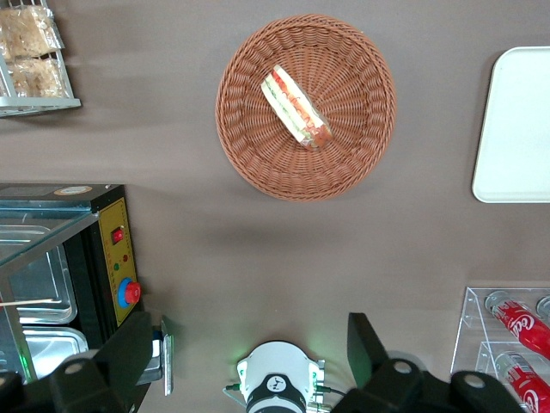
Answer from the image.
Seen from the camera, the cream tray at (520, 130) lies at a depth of 23.2 inches.
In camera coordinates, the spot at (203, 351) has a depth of 30.6 inches.
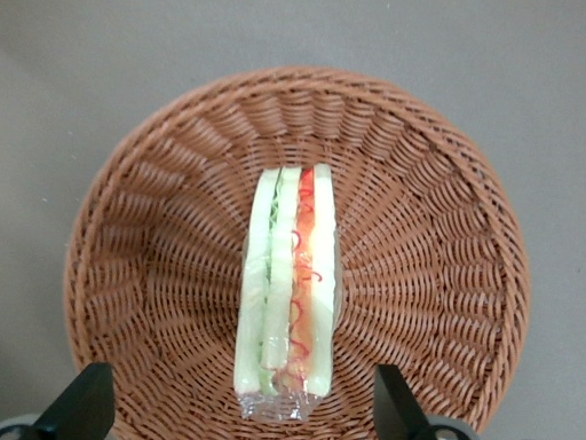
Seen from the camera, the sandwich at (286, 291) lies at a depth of 9.0 inches.
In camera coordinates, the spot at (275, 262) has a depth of 9.4 inches.
